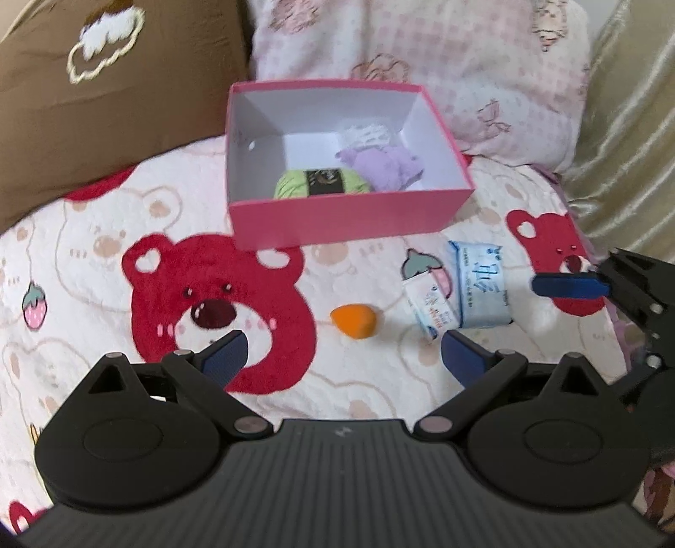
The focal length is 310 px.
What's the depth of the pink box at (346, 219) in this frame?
Roughly 0.359 m.

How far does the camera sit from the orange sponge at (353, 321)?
Close to 0.344 m.

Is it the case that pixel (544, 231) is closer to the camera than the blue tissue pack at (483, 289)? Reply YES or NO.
NO

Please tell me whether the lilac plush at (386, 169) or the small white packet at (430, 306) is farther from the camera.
I'd go with the lilac plush.

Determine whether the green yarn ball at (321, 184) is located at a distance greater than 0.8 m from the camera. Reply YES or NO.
NO

